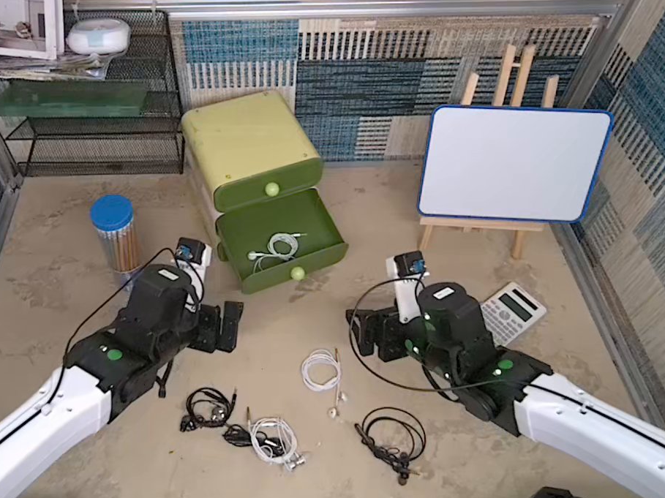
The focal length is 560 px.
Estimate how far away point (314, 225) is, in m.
1.026
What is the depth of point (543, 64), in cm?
108.9
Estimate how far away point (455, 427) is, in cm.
87.0
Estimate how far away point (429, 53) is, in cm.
107.2
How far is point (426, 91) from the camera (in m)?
1.139
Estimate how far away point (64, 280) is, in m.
1.067
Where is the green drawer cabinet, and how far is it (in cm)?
(257, 170), 92.4 cm
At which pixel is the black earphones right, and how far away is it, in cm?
(396, 435), 86.7 cm
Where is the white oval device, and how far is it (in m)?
(97, 36), 0.883 m
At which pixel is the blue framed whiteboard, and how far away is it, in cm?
(542, 164), 96.4 cm
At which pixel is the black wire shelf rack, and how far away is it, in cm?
(127, 121), 116.5 cm
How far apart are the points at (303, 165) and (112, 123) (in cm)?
47.3
